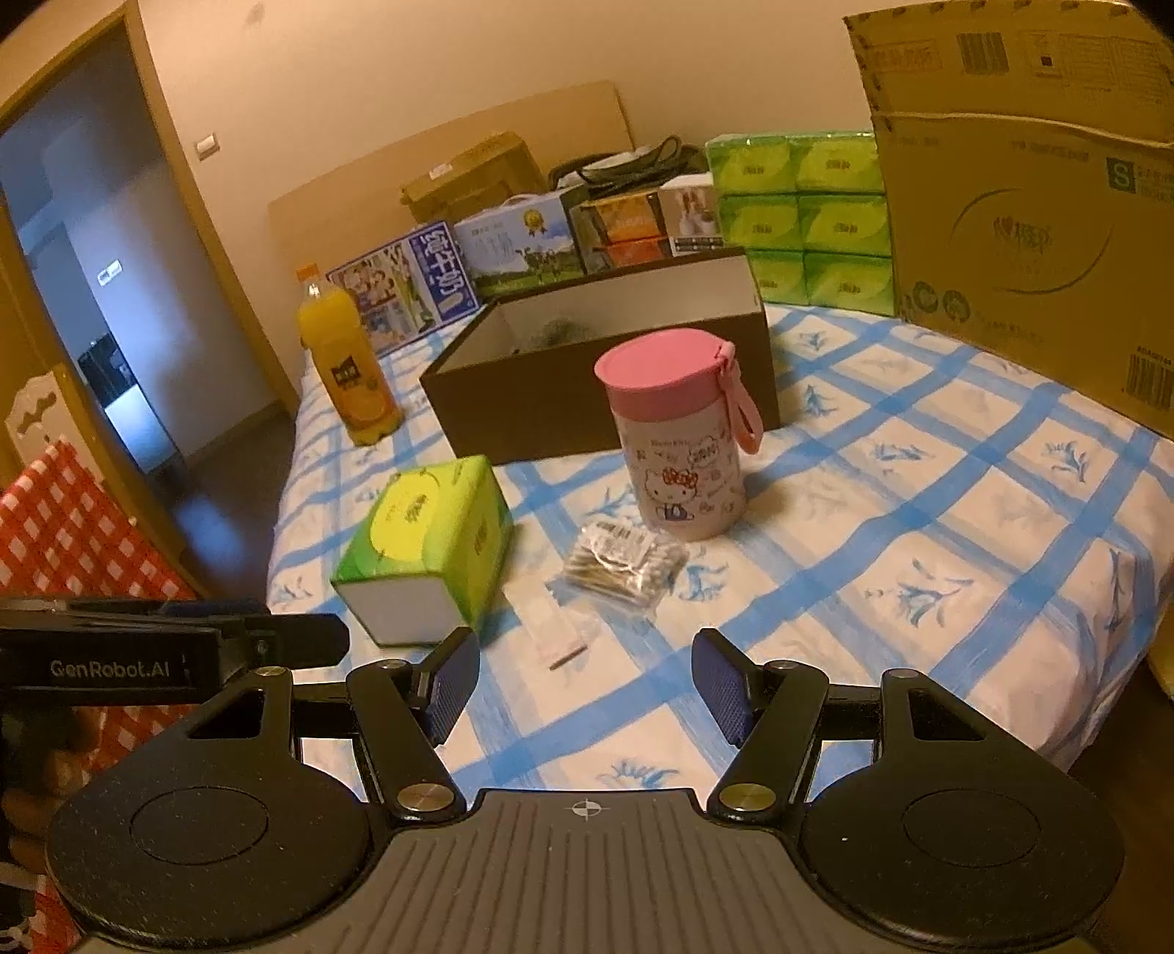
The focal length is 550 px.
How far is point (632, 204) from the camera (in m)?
0.88
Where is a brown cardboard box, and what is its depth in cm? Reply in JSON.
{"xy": [963, 111], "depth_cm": 33.3}
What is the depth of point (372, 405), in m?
0.73
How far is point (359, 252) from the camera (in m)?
1.62
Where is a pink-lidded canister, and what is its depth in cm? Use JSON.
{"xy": [682, 409], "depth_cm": 34.9}
